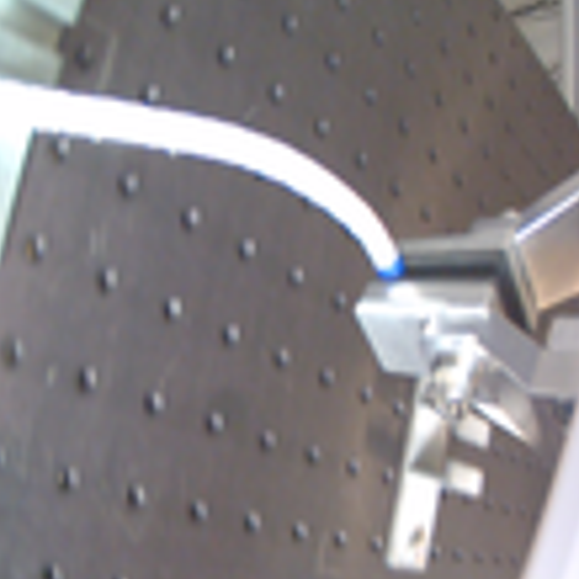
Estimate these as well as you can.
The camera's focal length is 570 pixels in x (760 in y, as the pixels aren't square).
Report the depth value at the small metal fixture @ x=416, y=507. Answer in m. About 0.267 m.
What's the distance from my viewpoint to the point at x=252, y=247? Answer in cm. About 21.0 cm.
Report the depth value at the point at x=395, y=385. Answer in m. About 0.260 m.
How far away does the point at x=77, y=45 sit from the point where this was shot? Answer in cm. About 16.8 cm.
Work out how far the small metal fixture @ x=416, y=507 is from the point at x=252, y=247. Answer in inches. About 5.2 in.
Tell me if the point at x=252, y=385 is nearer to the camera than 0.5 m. Yes.
